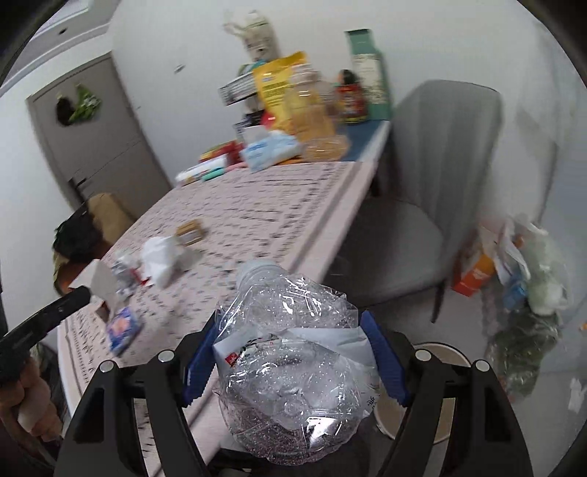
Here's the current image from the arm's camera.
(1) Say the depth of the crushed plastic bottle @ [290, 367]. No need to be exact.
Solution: About 0.08 metres.
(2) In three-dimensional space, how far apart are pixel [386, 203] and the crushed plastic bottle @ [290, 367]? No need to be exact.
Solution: About 0.81 metres.
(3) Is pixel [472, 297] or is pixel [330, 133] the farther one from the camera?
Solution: Pixel [472, 297].
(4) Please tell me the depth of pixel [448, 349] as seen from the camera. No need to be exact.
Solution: About 0.38 metres.
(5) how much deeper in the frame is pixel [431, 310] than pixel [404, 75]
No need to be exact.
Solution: About 0.32 metres.
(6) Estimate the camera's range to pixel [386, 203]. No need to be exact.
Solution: About 0.77 metres.
